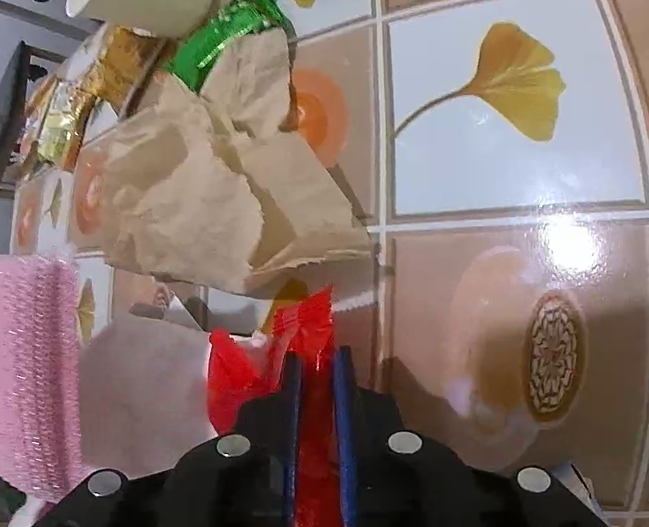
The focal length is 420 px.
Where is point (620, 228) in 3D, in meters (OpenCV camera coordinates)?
(0.094, -0.011, 0.110)

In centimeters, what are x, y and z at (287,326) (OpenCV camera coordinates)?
(-1.2, 2.1, 13.6)

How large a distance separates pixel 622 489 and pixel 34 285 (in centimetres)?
20.2

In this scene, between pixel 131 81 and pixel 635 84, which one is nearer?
pixel 635 84

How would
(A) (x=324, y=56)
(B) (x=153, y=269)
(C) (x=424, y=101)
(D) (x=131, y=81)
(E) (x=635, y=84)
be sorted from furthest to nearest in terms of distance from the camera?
(D) (x=131, y=81) → (B) (x=153, y=269) → (A) (x=324, y=56) → (C) (x=424, y=101) → (E) (x=635, y=84)

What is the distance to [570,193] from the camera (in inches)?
4.72

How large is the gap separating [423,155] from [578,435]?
11.4 centimetres

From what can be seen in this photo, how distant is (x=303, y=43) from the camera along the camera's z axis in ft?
0.625

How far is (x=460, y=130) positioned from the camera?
14.4 cm

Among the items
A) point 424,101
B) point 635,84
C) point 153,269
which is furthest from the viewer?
point 153,269

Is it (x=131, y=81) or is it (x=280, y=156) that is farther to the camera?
(x=131, y=81)

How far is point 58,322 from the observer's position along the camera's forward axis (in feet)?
0.382

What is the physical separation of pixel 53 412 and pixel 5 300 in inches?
1.59

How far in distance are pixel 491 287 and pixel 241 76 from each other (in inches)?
5.79

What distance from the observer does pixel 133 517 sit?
0.060 m

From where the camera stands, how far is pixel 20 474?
10.0 centimetres

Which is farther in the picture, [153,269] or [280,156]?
[153,269]

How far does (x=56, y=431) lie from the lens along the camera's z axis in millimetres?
110

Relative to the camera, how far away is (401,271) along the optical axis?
151mm

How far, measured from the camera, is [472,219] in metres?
0.139

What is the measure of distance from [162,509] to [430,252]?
118mm

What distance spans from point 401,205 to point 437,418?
7.9 cm

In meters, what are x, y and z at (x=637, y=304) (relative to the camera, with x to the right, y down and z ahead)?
(0.097, 0.013, 0.104)
